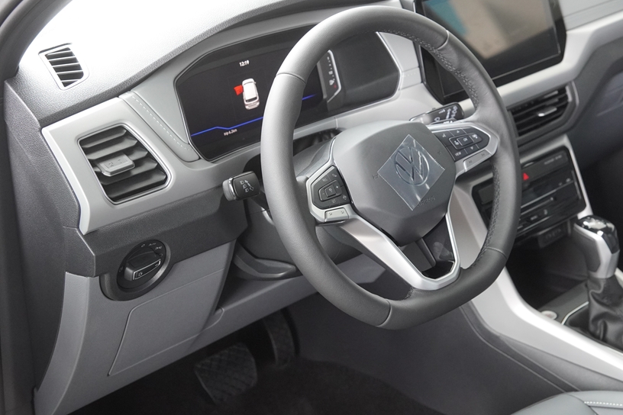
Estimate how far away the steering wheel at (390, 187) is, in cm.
127.5
